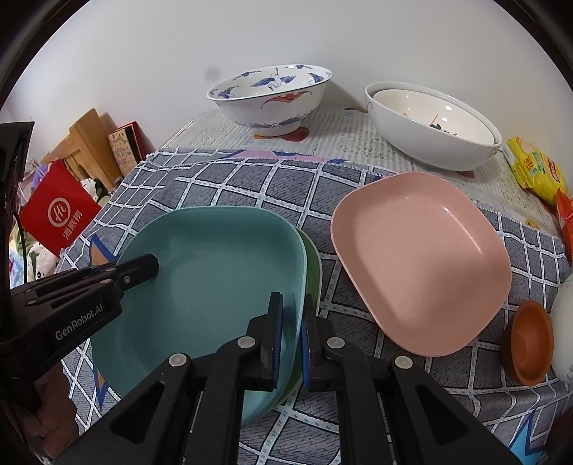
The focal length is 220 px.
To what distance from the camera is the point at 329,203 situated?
19.8 centimetres

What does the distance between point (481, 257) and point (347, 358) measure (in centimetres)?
16.1

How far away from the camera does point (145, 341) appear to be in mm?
121

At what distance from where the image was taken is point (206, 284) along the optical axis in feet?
0.488

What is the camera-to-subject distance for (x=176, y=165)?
274mm

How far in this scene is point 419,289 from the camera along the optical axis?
0.460 ft

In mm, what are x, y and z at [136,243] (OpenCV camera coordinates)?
(-118, 0, 140)

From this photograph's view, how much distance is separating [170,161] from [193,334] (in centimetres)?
27.7

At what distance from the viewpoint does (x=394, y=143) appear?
0.719 feet

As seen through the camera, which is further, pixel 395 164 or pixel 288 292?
pixel 395 164

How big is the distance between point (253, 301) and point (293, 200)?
103mm

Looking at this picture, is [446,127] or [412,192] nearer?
[412,192]

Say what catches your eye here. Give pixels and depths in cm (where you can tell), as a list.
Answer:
- green plate [313, 265]: 13.1 cm
- teal plate [215, 279]: 15.0 cm
- brown saucer [530, 340]
- wooden rack [90, 143]

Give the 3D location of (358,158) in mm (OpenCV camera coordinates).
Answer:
(81, -101, 241)

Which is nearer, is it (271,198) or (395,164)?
(271,198)

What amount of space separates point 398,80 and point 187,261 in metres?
0.402

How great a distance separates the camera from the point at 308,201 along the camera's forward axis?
0.657ft

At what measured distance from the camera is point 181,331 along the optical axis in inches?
5.21
